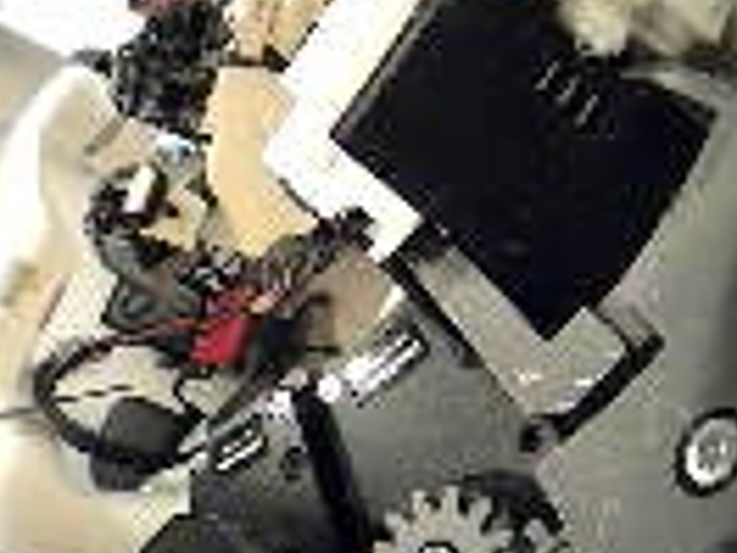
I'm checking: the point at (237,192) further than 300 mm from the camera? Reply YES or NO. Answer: NO
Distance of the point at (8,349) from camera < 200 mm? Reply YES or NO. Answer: NO
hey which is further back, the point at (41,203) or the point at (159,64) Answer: The point at (41,203).
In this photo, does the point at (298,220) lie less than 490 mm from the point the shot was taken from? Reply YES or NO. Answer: YES
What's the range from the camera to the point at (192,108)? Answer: The point at (192,108) sits about 196 mm away.
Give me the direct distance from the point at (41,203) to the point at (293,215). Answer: Roughly 253 mm in a straight line.
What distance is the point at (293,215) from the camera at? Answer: Close to 244 mm.
